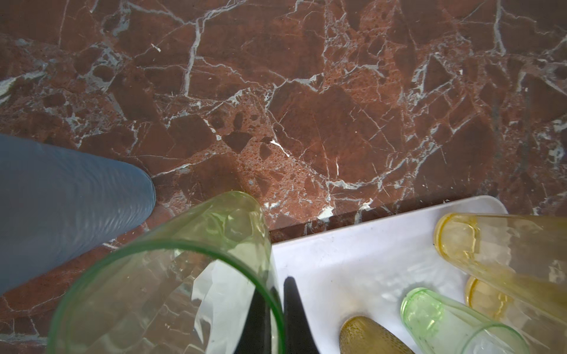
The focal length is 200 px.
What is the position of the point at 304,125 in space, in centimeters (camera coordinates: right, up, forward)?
(2.7, 5.6, 23.5)

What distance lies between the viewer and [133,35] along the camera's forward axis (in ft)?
0.70

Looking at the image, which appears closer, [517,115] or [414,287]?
[414,287]

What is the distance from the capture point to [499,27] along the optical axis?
0.889ft

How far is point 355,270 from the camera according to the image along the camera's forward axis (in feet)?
0.77

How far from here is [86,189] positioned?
0.424ft

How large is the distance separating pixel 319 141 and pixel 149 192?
0.19m

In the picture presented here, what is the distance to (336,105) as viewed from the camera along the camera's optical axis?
9.46 inches

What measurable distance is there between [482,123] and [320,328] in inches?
12.69

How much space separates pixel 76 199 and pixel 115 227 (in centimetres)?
5.2

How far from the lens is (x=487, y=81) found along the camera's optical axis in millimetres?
267

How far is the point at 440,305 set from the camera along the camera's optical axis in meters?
0.21

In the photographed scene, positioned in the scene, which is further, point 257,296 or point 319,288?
point 319,288

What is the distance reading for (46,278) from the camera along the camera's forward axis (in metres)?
0.20

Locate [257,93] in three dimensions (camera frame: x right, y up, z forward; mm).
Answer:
(-28, 90, 229)

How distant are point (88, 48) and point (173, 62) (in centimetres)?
8.6

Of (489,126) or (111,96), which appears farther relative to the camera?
(489,126)
